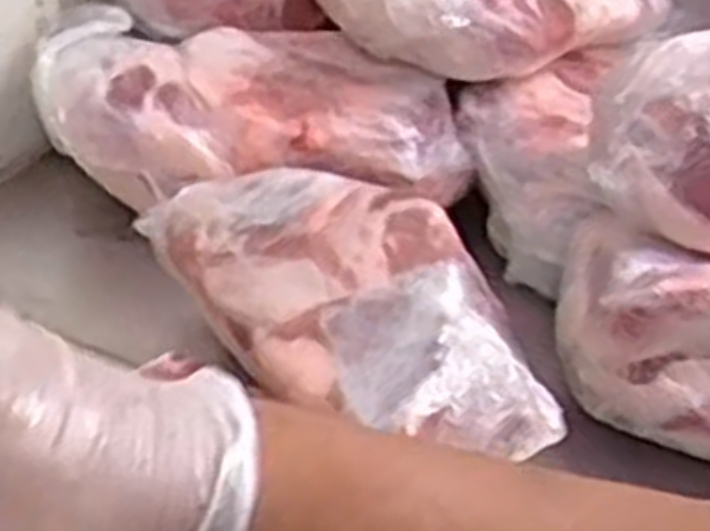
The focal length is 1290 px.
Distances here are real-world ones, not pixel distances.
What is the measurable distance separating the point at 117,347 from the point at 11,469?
0.799 meters

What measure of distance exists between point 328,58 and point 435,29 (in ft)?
0.430

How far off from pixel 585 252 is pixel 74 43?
494 millimetres

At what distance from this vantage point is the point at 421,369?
2.775 ft

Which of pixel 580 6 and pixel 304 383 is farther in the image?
pixel 580 6

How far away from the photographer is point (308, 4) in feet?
3.975

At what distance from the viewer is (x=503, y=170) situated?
1146 millimetres

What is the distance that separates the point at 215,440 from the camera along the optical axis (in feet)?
1.096

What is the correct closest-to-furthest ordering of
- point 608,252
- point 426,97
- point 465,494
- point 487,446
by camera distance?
point 465,494 → point 487,446 → point 608,252 → point 426,97

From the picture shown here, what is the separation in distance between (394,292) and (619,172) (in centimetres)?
18.4

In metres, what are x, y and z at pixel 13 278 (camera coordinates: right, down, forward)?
(-0.302, 0.012, 1.166)

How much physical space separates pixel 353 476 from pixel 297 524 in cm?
2.2

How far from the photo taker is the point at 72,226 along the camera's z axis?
1198 millimetres

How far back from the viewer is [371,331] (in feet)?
2.894

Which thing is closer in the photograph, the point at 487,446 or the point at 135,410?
the point at 135,410

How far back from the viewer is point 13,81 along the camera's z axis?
1.221m

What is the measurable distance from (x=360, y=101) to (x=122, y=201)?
0.756ft

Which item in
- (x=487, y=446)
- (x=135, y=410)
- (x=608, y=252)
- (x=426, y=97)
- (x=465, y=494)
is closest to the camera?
(x=135, y=410)

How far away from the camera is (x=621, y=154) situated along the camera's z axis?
0.904m

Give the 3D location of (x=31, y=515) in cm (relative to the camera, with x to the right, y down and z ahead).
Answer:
(-7.5, 5.8, 30.1)

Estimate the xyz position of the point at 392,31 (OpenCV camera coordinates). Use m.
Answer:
(0.033, -0.201, 1.121)

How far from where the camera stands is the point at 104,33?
118.1 centimetres
